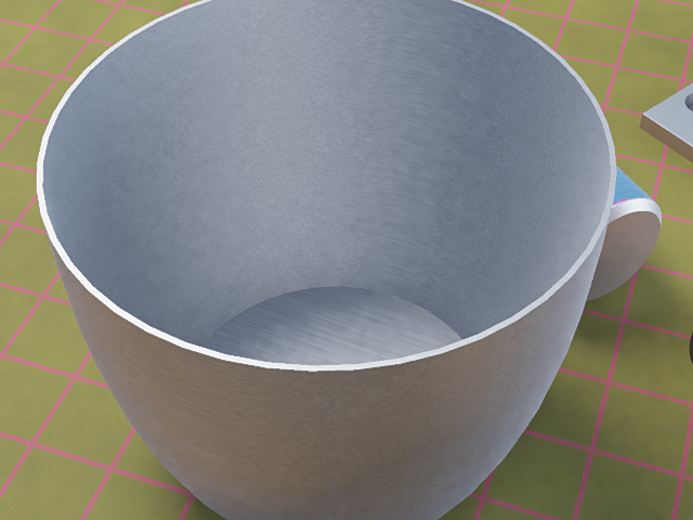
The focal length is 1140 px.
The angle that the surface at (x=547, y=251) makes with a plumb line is 9°.
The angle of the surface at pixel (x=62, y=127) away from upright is 1°.
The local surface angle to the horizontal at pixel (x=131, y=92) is 88°.
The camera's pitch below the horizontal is 47°.
